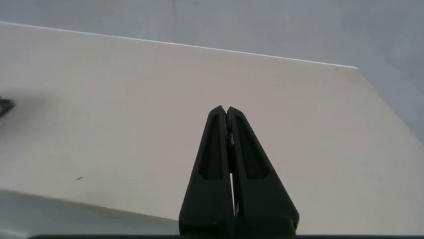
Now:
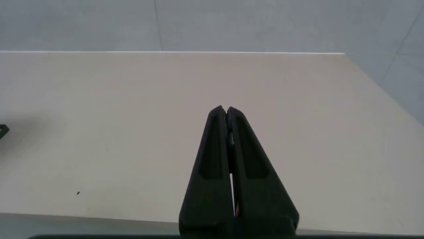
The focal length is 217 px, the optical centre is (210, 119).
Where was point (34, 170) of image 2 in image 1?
[36, 149]
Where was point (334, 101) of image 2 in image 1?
[340, 115]
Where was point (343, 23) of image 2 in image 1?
[358, 37]
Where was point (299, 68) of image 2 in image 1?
[309, 77]
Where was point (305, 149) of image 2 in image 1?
[307, 160]
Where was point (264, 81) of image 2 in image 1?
[273, 86]
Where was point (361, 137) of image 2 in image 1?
[364, 154]
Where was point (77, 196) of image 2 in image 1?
[77, 180]
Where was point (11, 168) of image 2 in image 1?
[13, 145]
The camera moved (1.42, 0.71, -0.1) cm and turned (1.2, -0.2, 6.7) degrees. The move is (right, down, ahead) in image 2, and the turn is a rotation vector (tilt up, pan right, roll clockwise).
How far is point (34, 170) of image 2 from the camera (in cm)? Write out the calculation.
Match in image 1: (36, 149)
Lens distortion: small
Corrected for the turn = (36, 149) rotated by (-1.2, 0.2, -6.7) degrees = (41, 174)
Parallax in x = 41 - 34 = 7 px, too small to triangulate
Depth ≈ 38.4 cm
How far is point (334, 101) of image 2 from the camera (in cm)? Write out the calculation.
Match in image 1: (340, 115)
Lens distortion: small
Corrected for the turn = (340, 115) rotated by (-1.2, 0.2, -6.7) degrees = (340, 104)
Parallax in x = 340 - 334 = 6 px, too small to triangulate
Depth ≈ 49.8 cm
